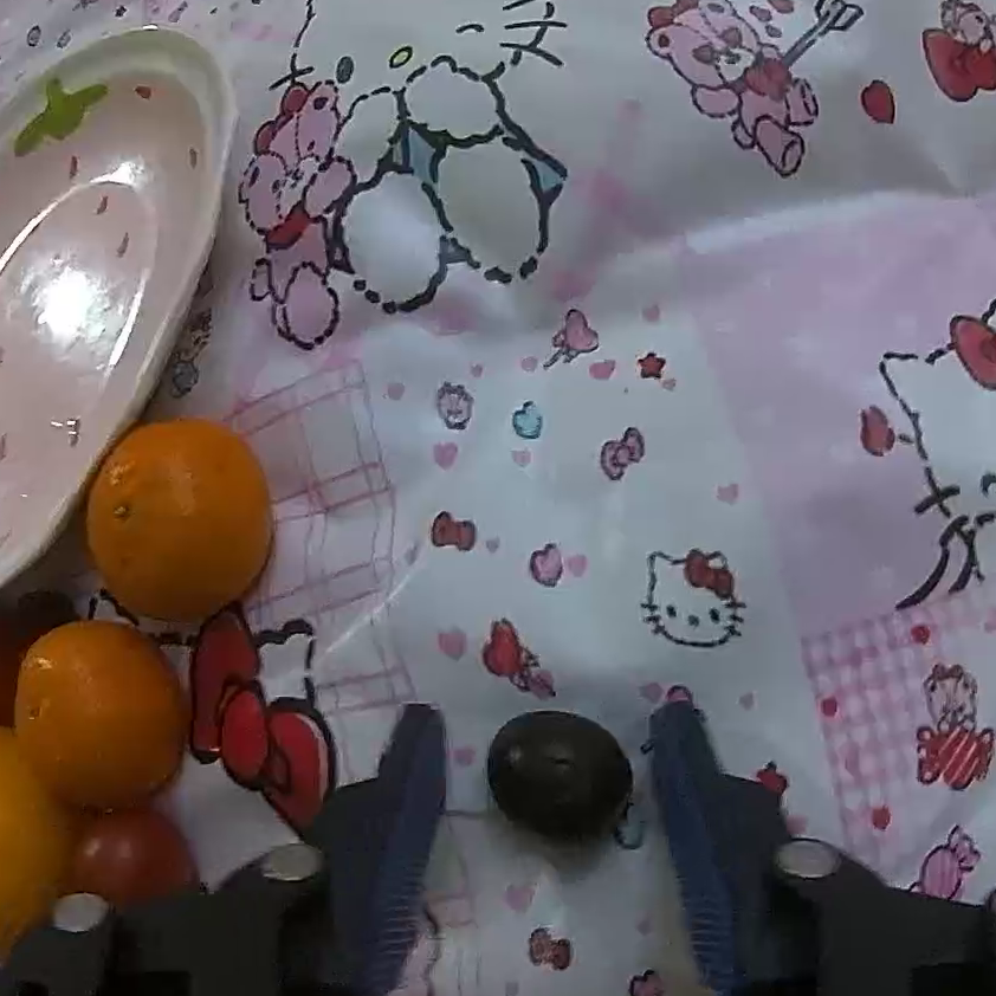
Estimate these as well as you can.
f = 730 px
If someone accidentally deleted half the image and the part of the cartoon-print cloth near (890,265) survived, which half went, left or right?
left

Suppose the arm on whichever side of the frame is closer handles the cartoon-print cloth near (890,265). Is that the right-side arm?
yes

Which side of the image is free of the strawberry-patterned plate near (36,291), left or right?
right

If the arm reached for the image centre instead of the strawberry-patterned plate near (36,291), which way would it need to shift to reach the strawberry-patterned plate near (36,291), left or right?
left

